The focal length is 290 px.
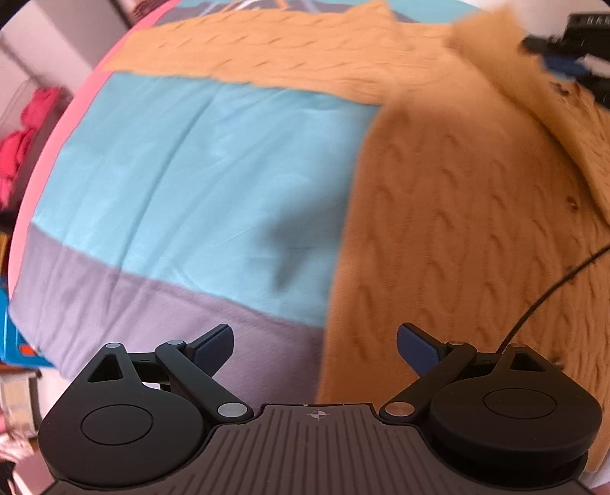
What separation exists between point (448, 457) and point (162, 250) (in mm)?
255

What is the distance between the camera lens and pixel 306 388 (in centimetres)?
20.4

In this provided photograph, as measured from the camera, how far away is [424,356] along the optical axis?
0.363ft

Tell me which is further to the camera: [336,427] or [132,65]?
[132,65]

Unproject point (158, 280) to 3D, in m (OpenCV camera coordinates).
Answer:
(-0.140, 0.017, 0.226)

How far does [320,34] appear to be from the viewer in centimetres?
26.4

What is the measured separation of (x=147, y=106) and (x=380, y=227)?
313 mm

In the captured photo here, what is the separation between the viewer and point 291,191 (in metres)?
0.245

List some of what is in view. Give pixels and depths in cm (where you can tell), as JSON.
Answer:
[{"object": "bedspread", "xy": [198, 160], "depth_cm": 25.2}, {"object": "mustard cable-knit cardigan", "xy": [458, 229]}, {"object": "thin black cable", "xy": [553, 287]}]

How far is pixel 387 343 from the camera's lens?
0.205 metres

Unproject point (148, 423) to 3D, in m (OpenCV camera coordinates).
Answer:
(-0.039, 0.038, 0.050)

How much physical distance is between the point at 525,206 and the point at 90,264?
1.462 feet

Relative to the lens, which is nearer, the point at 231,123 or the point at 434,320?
the point at 434,320

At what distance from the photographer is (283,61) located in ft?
0.860

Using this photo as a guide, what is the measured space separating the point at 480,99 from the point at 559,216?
148 mm

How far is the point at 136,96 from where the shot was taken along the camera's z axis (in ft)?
0.924

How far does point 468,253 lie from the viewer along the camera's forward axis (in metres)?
0.218

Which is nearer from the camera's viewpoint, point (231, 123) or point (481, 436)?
point (481, 436)
